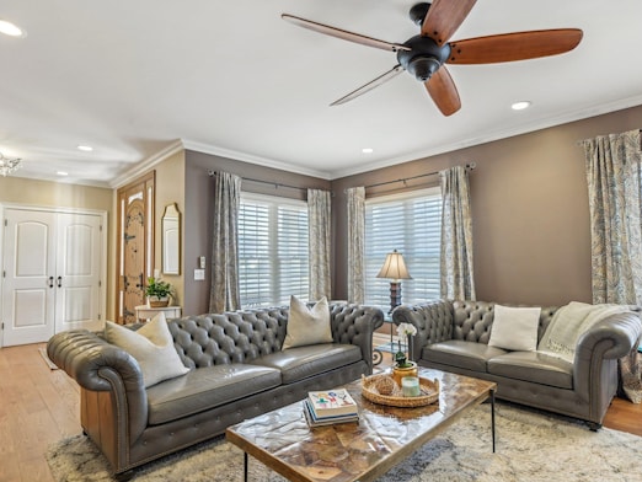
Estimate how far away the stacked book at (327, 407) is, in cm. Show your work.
Edges: (304, 411), (356, 403)
Real size ≈ 28.6 cm
Apparent size = sqrt((356 - 304)^2 + (411 - 403)^2) = 53 px
Focal length ≈ 360 px
Depth = focal length * real size / apparent size = 360 * 28.6 / 53 = 194.3 cm
